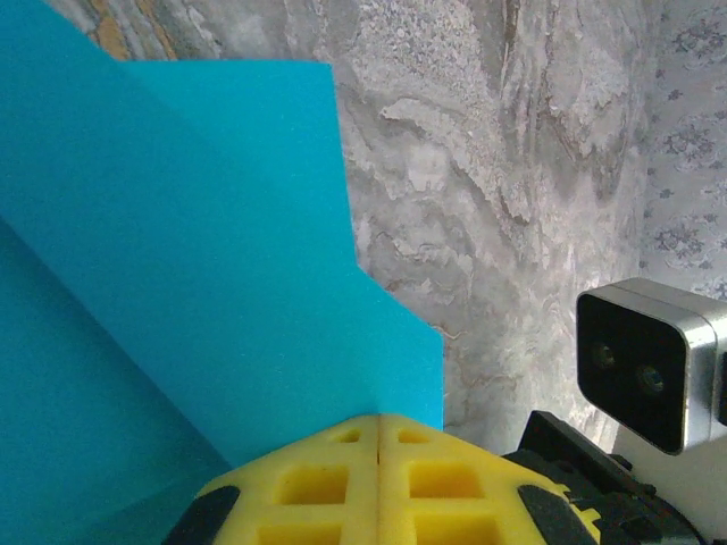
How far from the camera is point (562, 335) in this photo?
0.914 feet

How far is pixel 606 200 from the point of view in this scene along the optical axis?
33.7 centimetres

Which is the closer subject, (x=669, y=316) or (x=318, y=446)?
(x=318, y=446)

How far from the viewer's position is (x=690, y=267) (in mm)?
530

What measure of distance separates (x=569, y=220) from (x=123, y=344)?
0.259 m

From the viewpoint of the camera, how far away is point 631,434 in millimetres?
162

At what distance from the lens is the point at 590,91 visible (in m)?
0.276

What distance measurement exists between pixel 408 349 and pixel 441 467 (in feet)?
0.112

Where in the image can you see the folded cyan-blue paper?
(206, 261)

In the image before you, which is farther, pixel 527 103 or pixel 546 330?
pixel 546 330

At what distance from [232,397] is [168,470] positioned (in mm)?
18

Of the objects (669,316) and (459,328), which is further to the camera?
(459,328)

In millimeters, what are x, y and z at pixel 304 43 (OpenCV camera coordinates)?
(-14, -50, 96)

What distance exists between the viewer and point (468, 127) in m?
0.157

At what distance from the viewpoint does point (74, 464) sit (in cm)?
6.7

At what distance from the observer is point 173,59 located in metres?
0.075

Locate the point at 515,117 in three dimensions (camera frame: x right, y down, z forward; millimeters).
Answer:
(62, -66, 189)

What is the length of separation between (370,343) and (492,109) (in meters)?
0.119
